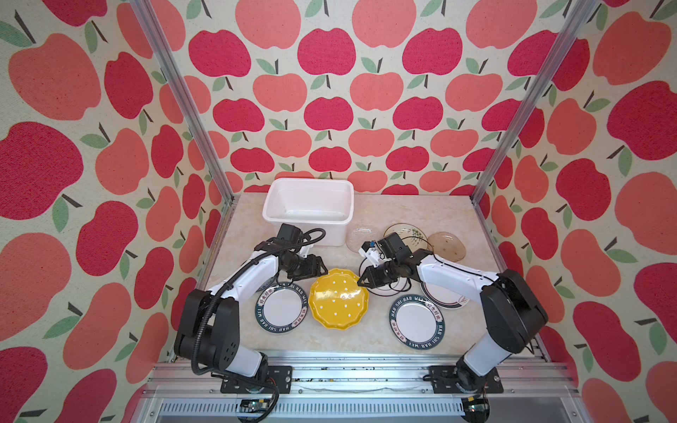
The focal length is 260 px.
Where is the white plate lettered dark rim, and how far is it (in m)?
(416, 320), 0.860 m
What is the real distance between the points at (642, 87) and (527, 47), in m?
0.340
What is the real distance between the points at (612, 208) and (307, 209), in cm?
97.6
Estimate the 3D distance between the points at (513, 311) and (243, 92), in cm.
99.2
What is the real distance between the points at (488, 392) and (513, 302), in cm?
39.7
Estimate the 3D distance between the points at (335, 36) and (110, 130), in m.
0.665
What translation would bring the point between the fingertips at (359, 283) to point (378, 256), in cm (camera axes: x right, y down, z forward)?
5.7, -10.1, -4.9
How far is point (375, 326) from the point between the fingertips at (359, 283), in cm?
14.8
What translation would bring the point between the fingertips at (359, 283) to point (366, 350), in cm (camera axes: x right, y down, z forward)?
1.8, 19.3, -6.3
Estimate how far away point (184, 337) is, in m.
0.452
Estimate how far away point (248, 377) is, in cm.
62.3
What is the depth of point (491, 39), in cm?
79.0
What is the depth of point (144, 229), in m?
0.730
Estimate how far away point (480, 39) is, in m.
0.795
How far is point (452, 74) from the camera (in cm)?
87.5
